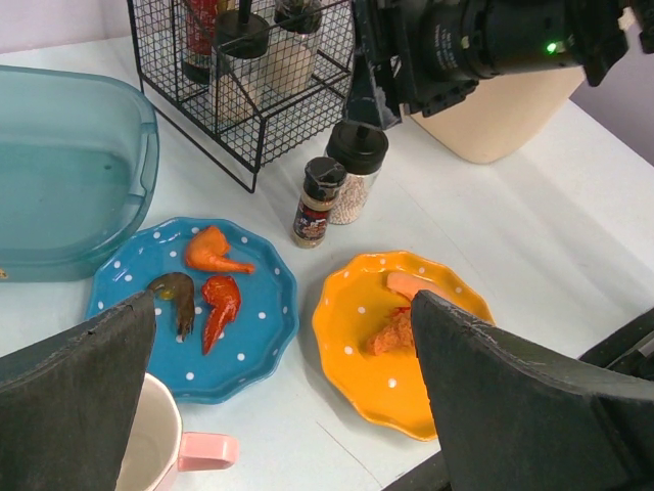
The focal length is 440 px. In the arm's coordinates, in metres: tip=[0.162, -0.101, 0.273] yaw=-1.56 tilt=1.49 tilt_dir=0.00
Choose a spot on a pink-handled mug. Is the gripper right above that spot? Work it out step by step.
Pink-handled mug: pixel (165, 452)
Going straight down, the gripper lands at: (242, 453)
Offset right in the image: about -0.051 m
Offset up in the image: about -0.019 m
Image right, in the arm's axes = (cos(yaw), sin(yaw)) = (cos(-1.56), sin(-1.56)) = (0.011, -1.000)
Image up, in the arm's axes = (-sin(yaw), cos(yaw)) = (1.000, 0.011)
Move = offset right * image right + offset up * image up = -0.051 * (0.011, -1.000) + (-0.019) * (1.000, 0.011) = (-0.020, 0.051) m
New position = tip + move = (0.162, -0.101) + (-0.020, 0.051) = (0.142, -0.050) m
Distance to move = sqrt((-0.020)^2 + 0.051^2) = 0.055 m
Lined up (within 0.02 m)? 0.055 >= 0.02, so no
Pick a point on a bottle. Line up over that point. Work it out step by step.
Bottle: pixel (324, 171)
Going straight down, the gripper lands at: (242, 453)
Offset right in the image: about 0.061 m
Offset up in the image: about 0.234 m
Image right, in the arm's axes = (cos(yaw), sin(yaw)) = (cos(-1.56), sin(-1.56)) = (0.011, -1.000)
Image up, in the arm's axes = (-sin(yaw), cos(yaw)) = (1.000, 0.011)
Move = offset right * image right + offset up * image up = 0.061 * (0.011, -1.000) + 0.234 * (1.000, 0.011) = (0.235, -0.058) m
New position = tip + move = (0.162, -0.101) + (0.235, -0.058) = (0.397, -0.159) m
Distance to move = sqrt(0.235^2 + (-0.058)^2) = 0.242 m
Lined up before moving (within 0.02 m)? 0.242 >= 0.02, so no
